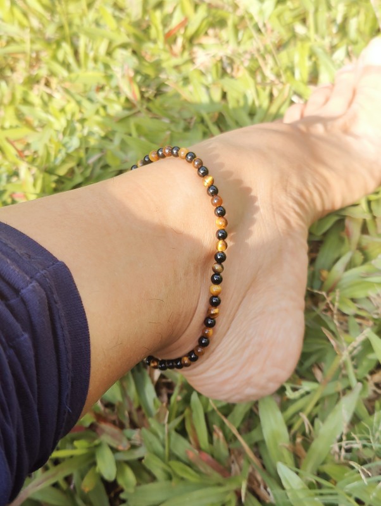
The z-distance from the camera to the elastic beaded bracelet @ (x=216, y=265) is 11.0 inches.
